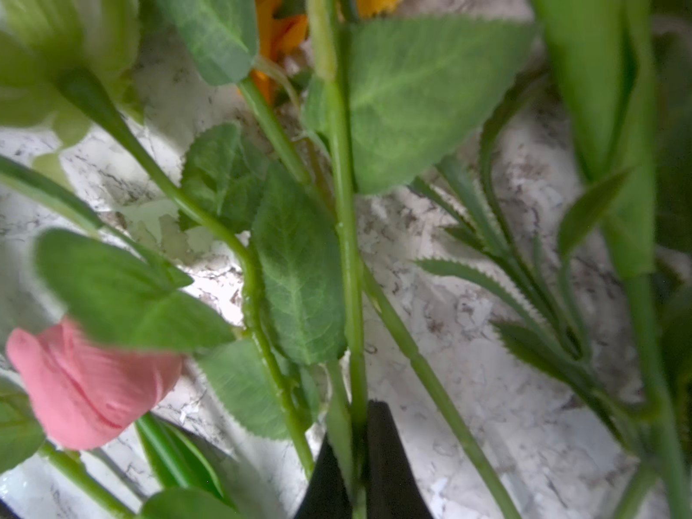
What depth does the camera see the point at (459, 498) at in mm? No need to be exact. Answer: 108mm
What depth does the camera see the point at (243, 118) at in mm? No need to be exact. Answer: 97mm
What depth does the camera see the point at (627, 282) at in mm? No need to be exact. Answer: 69mm
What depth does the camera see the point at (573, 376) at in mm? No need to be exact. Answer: 87mm
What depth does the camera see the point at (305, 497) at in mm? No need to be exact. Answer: 62mm
